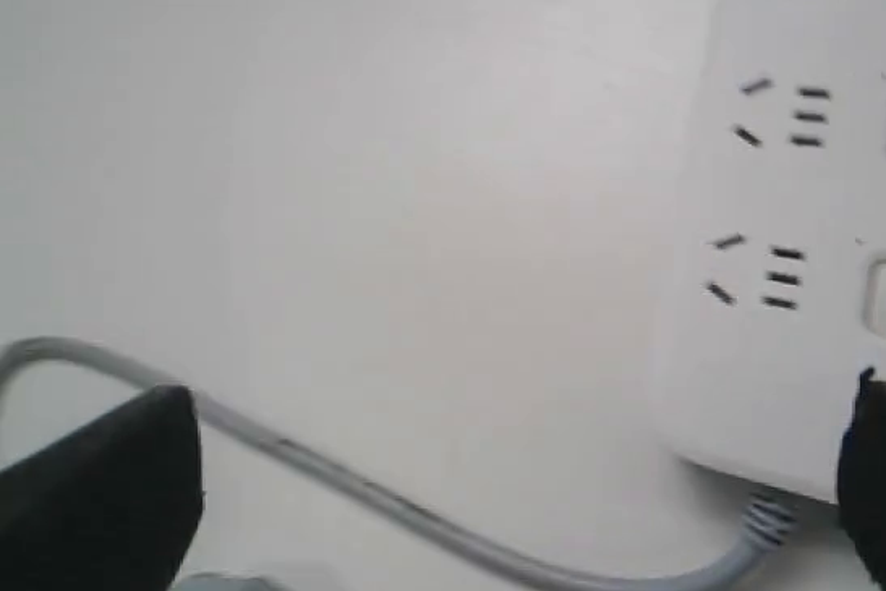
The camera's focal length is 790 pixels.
<question>The gripper should point straight at the strip at <843, 199>. How far must it move in each in-plane direction?</question>
<answer>Right by 0.080m, then up by 0.016m</answer>
<question>depth from camera for the strip at <843, 199></question>
<answer>0.201m</answer>
